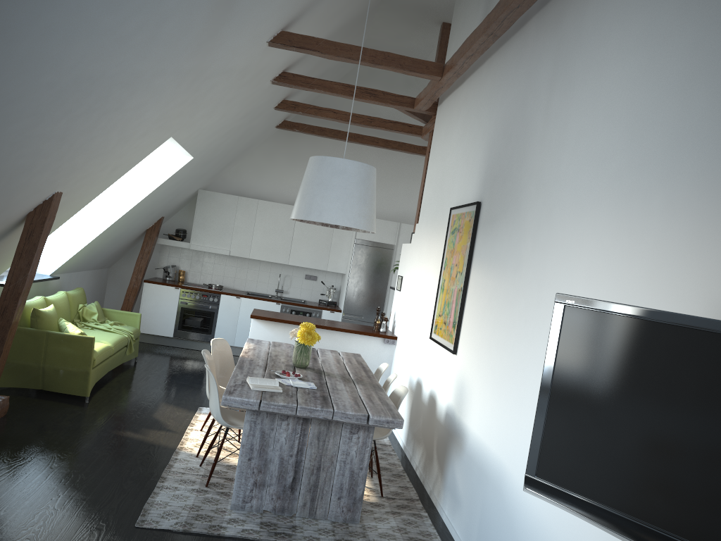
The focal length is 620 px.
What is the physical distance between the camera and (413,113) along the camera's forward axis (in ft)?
24.2

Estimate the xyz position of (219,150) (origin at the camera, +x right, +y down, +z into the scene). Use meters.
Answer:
(-1.82, -1.55, 8.06)

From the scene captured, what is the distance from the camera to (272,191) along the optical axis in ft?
32.6

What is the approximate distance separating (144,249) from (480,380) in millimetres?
6471

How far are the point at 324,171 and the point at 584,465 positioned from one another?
10.9 feet

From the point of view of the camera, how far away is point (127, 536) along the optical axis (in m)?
3.47

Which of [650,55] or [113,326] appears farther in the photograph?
[113,326]

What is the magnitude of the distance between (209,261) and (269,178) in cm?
162

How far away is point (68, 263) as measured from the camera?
7.45m

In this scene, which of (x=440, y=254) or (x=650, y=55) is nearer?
(x=650, y=55)

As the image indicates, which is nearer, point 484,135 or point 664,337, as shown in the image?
point 664,337

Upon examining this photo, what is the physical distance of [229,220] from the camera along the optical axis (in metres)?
9.44

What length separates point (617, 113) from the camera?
9.47 feet

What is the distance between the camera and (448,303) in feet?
16.8

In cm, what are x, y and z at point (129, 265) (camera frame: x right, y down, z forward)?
(-360, -8, 974)

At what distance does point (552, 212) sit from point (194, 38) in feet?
8.85

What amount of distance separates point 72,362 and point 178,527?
2760 millimetres

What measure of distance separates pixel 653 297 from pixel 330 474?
97.1 inches

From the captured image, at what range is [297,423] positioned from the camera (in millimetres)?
4034

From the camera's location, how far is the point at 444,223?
581cm

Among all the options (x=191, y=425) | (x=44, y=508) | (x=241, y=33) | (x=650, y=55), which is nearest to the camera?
(x=650, y=55)

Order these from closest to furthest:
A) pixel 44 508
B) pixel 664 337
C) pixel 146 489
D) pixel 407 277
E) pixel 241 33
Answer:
pixel 664 337
pixel 44 508
pixel 146 489
pixel 241 33
pixel 407 277

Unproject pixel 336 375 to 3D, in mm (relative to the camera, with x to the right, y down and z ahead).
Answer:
(-193, 834, 4949)
